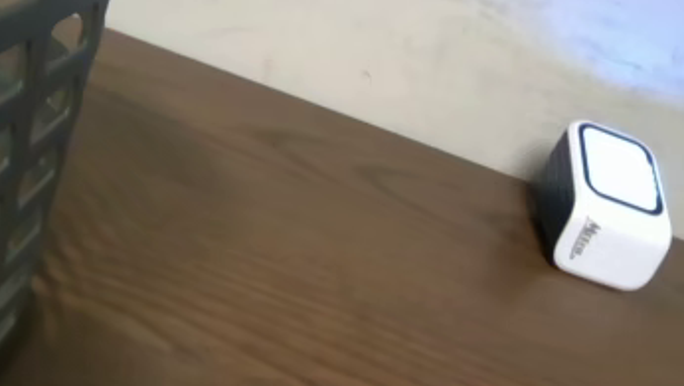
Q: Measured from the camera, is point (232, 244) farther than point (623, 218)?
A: No
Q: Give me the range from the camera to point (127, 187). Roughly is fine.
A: It's 403mm away.
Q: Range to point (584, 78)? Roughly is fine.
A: Roughly 578mm.
